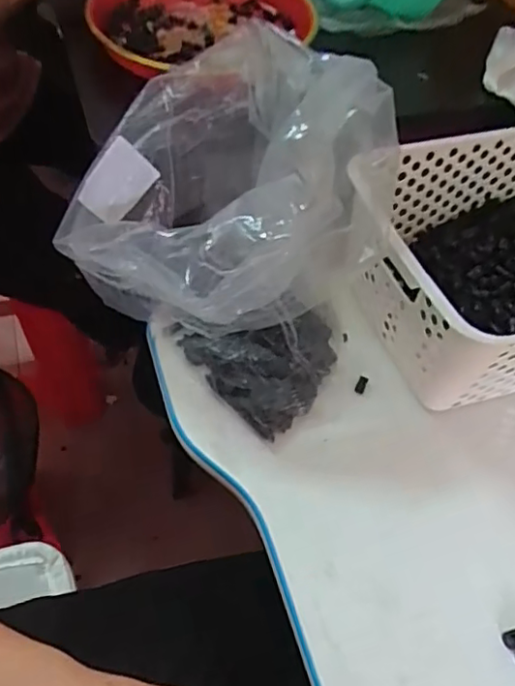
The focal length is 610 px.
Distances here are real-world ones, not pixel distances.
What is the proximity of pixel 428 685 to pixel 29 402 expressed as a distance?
0.64 m

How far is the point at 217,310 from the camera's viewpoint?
1.395 ft

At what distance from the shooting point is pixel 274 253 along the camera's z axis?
405mm

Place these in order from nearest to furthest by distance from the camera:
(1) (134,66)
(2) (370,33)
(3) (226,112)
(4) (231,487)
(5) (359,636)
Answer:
(5) (359,636)
(4) (231,487)
(3) (226,112)
(1) (134,66)
(2) (370,33)

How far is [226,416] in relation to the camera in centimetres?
47.8

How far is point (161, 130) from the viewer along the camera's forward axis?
517 mm

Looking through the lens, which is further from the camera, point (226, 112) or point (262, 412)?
point (226, 112)

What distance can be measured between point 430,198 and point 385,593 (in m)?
0.37

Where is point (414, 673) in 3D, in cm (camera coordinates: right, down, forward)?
(9.8, 20.8, 38.2)

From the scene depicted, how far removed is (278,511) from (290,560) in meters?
0.04

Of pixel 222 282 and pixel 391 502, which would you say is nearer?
pixel 222 282

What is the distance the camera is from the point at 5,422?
2.678 feet

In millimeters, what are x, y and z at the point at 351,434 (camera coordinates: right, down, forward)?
(75, 74, 492)

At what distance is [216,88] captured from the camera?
1.793 feet

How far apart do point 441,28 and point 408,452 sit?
53.9 cm

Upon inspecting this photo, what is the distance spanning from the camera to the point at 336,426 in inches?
19.40

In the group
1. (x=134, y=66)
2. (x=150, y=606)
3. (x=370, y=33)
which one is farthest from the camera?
(x=370, y=33)

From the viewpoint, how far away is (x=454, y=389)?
48.8 centimetres

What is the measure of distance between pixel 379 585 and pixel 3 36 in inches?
31.02

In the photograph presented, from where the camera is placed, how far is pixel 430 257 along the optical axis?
60.2cm

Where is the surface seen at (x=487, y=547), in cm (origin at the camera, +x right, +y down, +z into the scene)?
(16.2, 14.5, 44.1)

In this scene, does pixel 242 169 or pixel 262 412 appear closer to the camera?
pixel 262 412

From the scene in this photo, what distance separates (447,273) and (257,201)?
0.23 metres
